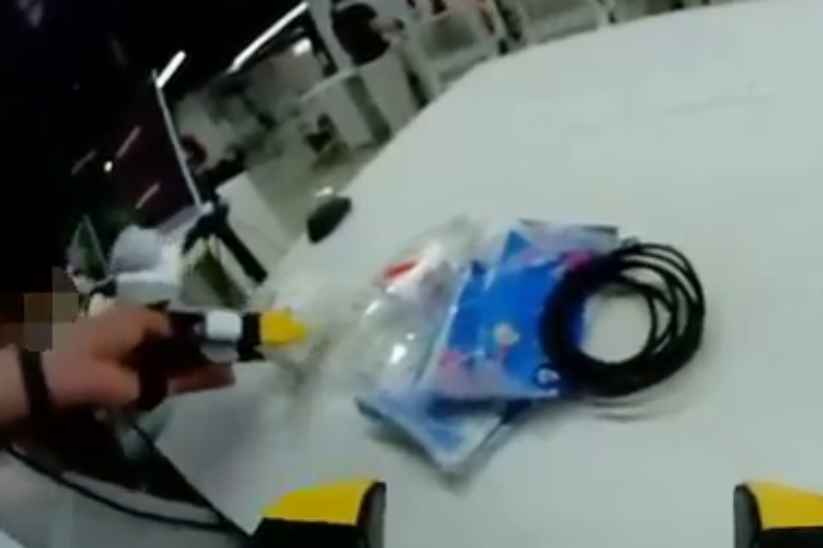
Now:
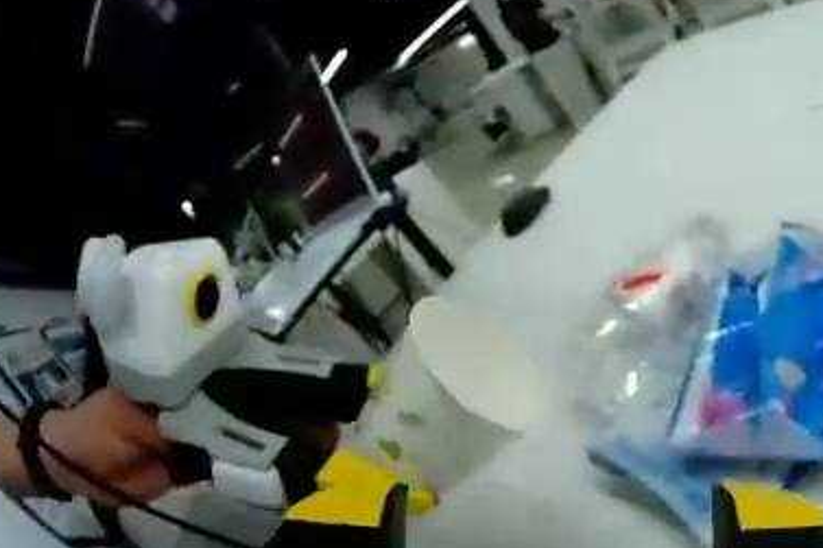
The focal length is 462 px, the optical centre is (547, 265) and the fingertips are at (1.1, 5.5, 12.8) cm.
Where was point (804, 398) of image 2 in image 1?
[518, 353]
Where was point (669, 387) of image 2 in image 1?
[422, 352]
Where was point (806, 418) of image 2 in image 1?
[519, 367]
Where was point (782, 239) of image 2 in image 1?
[510, 232]
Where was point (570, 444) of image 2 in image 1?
[344, 398]
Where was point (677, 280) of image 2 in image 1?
[428, 268]
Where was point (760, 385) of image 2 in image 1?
[478, 342]
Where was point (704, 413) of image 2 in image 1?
[440, 368]
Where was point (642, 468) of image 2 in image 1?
[397, 413]
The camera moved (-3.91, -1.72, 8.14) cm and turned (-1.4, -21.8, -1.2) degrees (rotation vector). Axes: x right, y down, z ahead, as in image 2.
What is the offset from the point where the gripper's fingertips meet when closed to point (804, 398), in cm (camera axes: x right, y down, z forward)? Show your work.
Same point in image 1: (518, 353)
Lens distortion: too large to triangulate
Estimated depth ≈ 20.1 cm
Right of the camera ≈ 13.0 cm
Down from the camera ≈ 6.7 cm
Offset = (right, down, depth) - fingertips = (13.0, 6.7, 20.1) - (1.1, 5.5, 12.8) = (11.9, 1.2, 7.3) cm
Between the fingers? no
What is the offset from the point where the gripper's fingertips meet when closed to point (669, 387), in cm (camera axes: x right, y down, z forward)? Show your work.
Same point in image 1: (422, 352)
Lens distortion: too large to triangulate
Estimated depth ≈ 27.4 cm
Right of the camera ≈ 7.5 cm
Down from the camera ≈ 7.6 cm
Offset = (right, down, depth) - fingertips = (7.5, 7.6, 27.4) - (1.1, 5.5, 12.8) = (6.4, 2.1, 14.6) cm
Between the fingers? no
